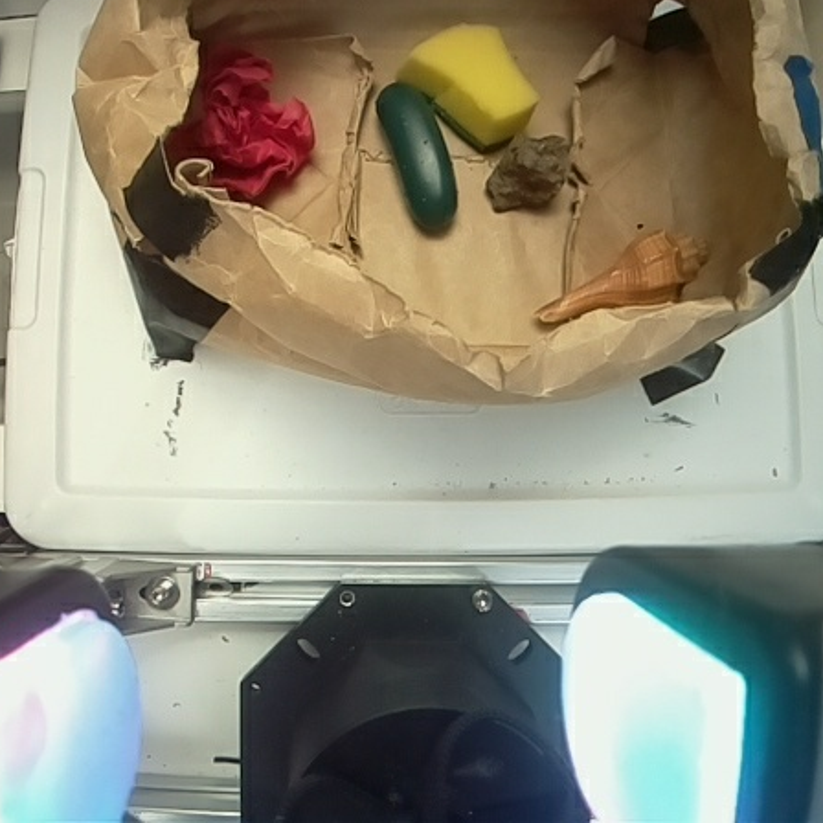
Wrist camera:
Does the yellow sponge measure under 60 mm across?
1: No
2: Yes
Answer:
2
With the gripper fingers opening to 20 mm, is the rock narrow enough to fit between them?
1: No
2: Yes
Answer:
1
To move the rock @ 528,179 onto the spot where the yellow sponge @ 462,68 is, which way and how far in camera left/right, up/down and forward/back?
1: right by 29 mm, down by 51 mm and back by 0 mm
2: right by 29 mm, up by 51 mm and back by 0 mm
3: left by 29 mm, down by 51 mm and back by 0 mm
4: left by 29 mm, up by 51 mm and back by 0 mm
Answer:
4
